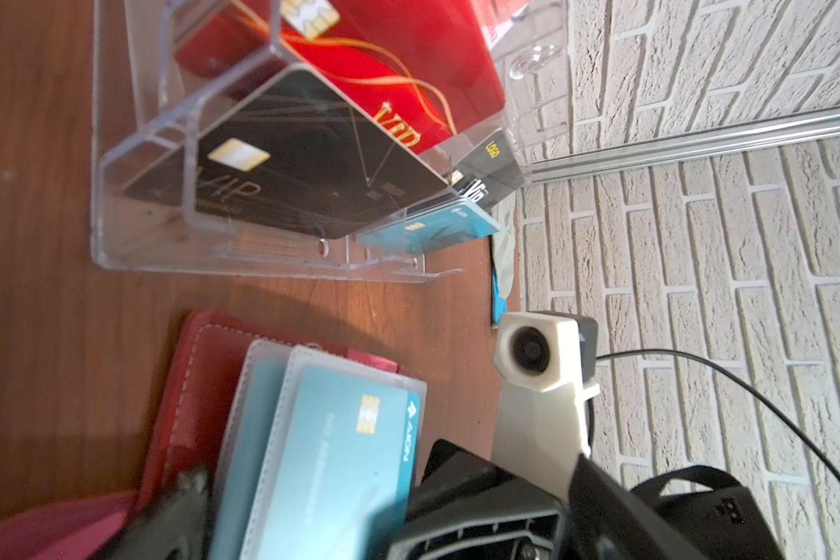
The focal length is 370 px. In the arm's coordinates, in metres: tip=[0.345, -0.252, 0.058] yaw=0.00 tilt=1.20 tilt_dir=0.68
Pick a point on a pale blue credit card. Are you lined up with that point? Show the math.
Pale blue credit card: pixel (348, 455)
Where the gripper would land if lowered vertically: (247, 455)
Error right in the picture ≈ 0.001 m
Error up in the picture ≈ 0.005 m
Picture right, in the arm's axes = (cos(yaw), sin(yaw)) = (cos(0.00), sin(0.00)) = (1.000, 0.000)
Picture up, in the arm's axes = (-sin(yaw), cos(yaw)) = (0.000, 1.000)
Move = error right × picture right + error up × picture up = 0.001 × (1.000, 0.000) + 0.005 × (0.000, 1.000) = (0.001, 0.005) m
New position = tip + move = (0.345, -0.252) + (0.001, 0.005) = (0.346, -0.247) m
Length of the move = √(0.001² + 0.005²) = 0.005 m
Lined up (within 0.02 m)? 0.005 < 0.02, so yes
